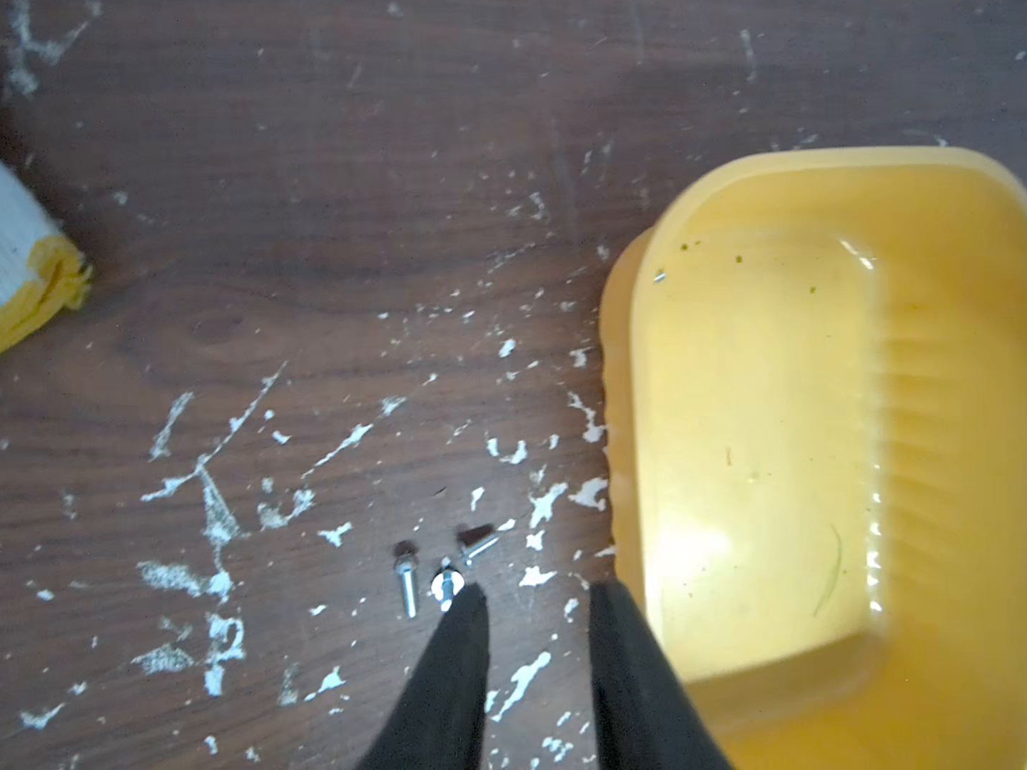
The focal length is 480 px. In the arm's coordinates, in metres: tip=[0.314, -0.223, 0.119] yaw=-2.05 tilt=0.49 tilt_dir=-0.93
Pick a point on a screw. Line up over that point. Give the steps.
Screw: at (406, 563)
Spot straight below the gripper: (474, 457)
Offset right in the picture: about -0.028 m
Offset up in the picture: about -0.037 m
Picture right, in the arm's axes = (cos(yaw), sin(yaw)) = (cos(-2.05), sin(-2.05)) = (-0.461, -0.887)
Picture up, in the arm's axes = (-sin(yaw), cos(yaw)) = (0.887, -0.461)
Move = offset right * picture right + offset up * picture up = -0.028 * (-0.461, -0.887) + (-0.037) * (0.887, -0.461) = (-0.020, 0.042) m
Goal = tip + move = (0.314, -0.223) + (-0.020, 0.042) = (0.294, -0.181) m
Length of the move = sqrt((-0.020)^2 + 0.042^2) = 0.047 m
Lined up to begin with (within 0.02 m)? 0.047 >= 0.02, so no
